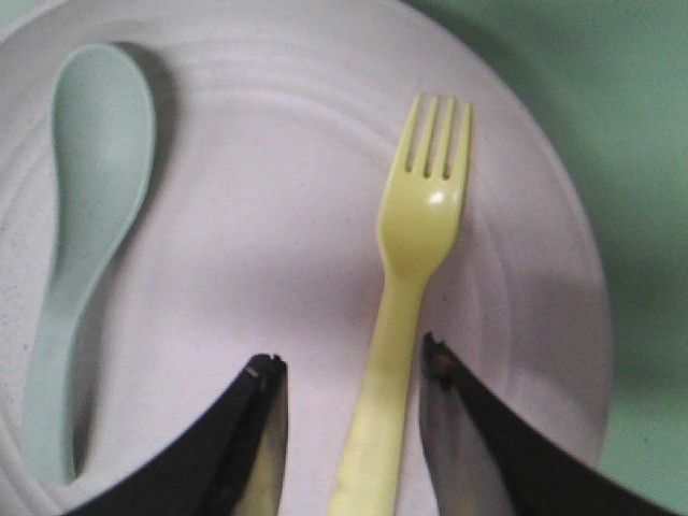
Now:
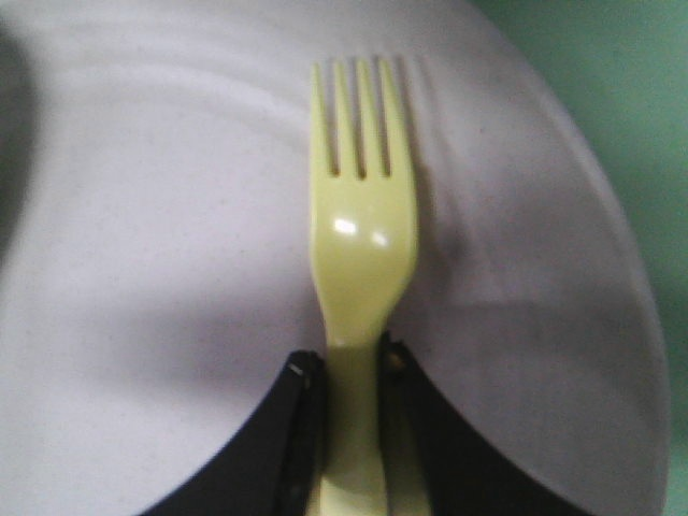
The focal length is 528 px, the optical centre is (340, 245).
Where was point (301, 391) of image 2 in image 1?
on the gripper
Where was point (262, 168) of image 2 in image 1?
[332, 163]
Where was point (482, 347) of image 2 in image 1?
[484, 296]
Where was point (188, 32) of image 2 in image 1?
[288, 69]
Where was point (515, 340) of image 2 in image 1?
[508, 290]
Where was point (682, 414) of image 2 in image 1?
[633, 355]
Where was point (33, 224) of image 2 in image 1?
[168, 196]
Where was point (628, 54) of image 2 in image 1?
[589, 93]
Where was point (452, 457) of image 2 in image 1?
on the gripper
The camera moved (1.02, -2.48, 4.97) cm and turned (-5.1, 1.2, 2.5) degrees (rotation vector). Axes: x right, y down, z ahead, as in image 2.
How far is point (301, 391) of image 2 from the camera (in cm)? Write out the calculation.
Same point in image 1: it moves with the camera, so can't triangulate
Depth ≈ 9.3 cm
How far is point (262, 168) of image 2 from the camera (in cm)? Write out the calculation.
Same point in image 1: (332, 163)
Lens distortion: small
Without the rotation = (332, 163) rotated by (5.1, -1.2, -2.5) degrees = (316, 115)
Disparity in x = 316 − 262 = 54 px
Pixels from centre = 316 − 340 = -24 px
Depth = (focal length × move right − pixels from centre × move ahead) ÷ disparity = (528 × 1.02 − (-24) × 4.97) ÷ 54 = (538.56 − (-119.28)) ÷ 54 = 657.84 ÷ 54 = 12.2 cm
